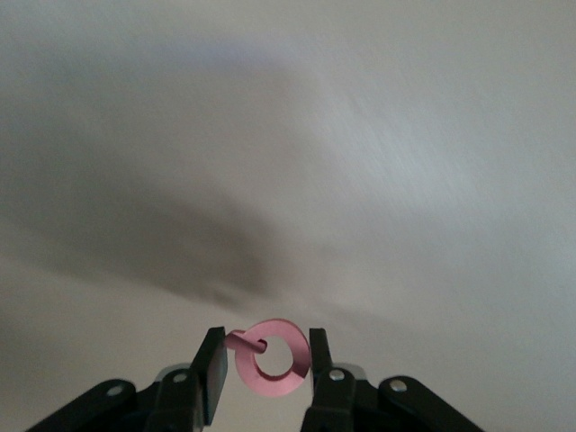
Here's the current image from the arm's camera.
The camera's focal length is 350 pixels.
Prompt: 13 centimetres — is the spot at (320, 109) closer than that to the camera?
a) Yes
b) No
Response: b) No

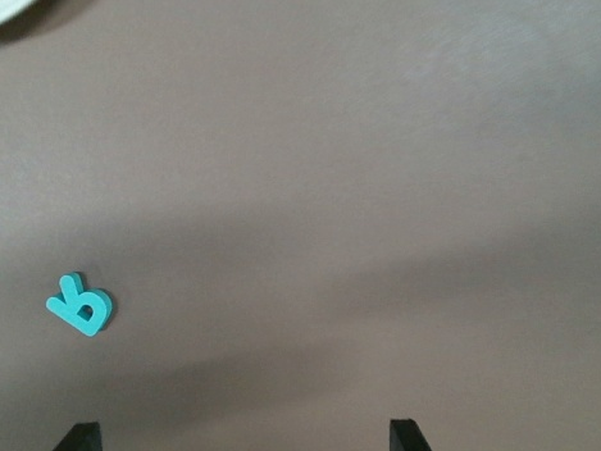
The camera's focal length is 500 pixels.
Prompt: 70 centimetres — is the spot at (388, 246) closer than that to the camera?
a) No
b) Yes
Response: b) Yes

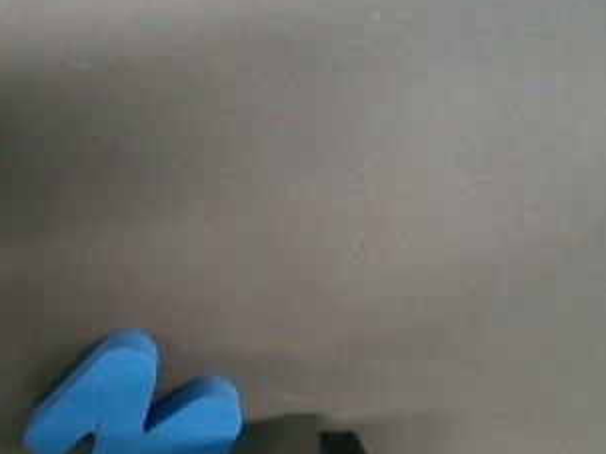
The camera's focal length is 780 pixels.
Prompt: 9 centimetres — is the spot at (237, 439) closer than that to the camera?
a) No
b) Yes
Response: a) No

